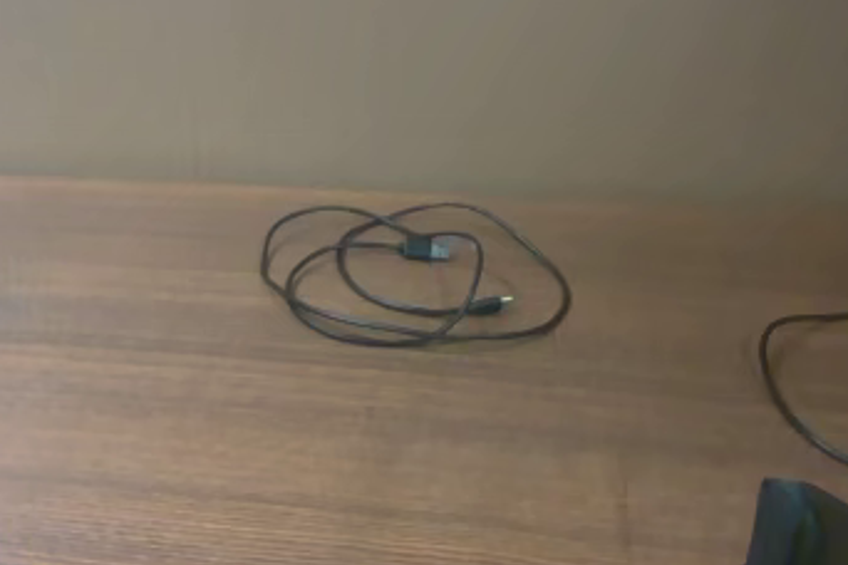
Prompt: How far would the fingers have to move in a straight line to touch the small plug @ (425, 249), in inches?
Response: 17.7

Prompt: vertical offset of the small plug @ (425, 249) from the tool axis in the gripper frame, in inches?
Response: down 6.7

